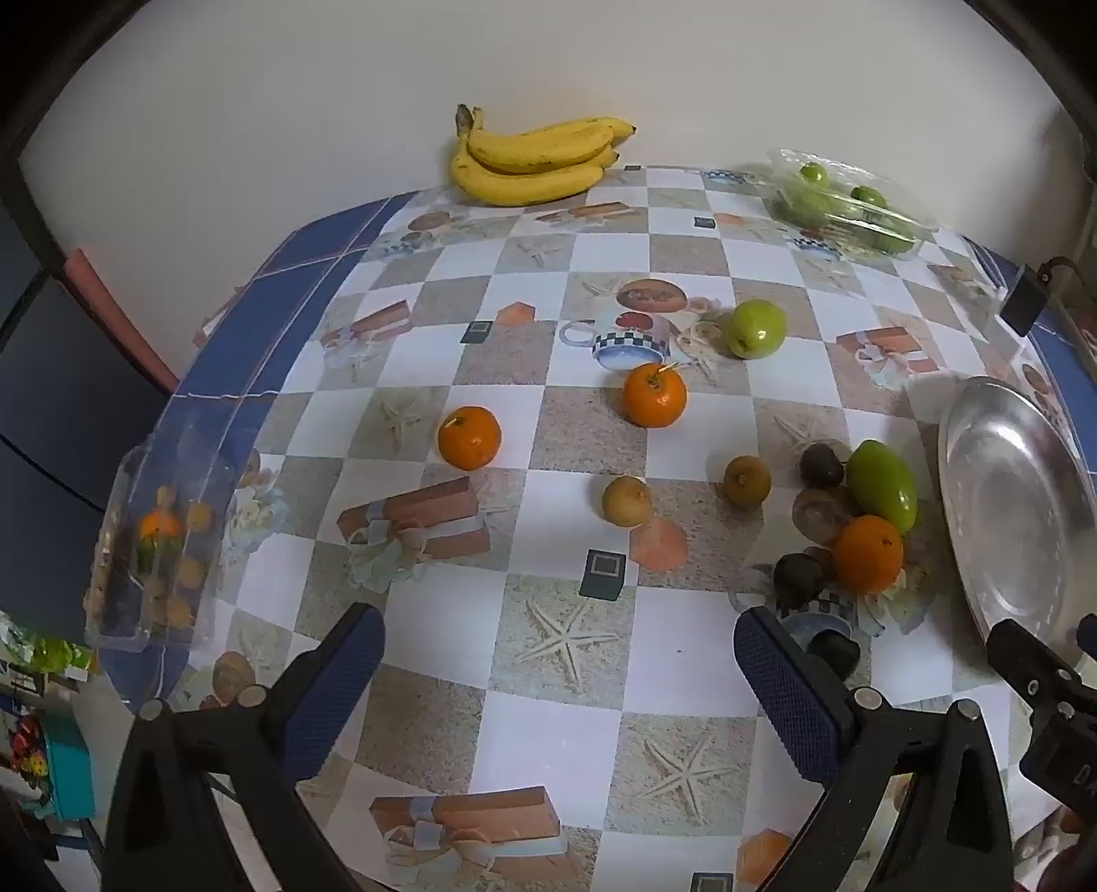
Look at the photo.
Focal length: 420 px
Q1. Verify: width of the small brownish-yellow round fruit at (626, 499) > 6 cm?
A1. No

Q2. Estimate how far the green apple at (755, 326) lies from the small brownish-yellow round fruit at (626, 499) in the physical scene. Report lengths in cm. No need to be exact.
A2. It's about 14 cm.

